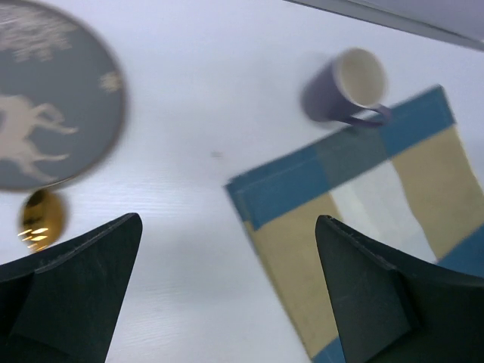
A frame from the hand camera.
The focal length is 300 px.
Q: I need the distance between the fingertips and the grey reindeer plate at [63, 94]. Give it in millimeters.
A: Around 301 mm to the grey reindeer plate.
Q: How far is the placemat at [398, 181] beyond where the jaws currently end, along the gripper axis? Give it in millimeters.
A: That'd be 243 mm.
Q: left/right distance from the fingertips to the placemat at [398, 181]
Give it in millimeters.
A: 276 mm to the right, more or less.
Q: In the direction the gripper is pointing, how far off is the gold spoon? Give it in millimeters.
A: The gold spoon: 86 mm.
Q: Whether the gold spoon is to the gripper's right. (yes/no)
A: no
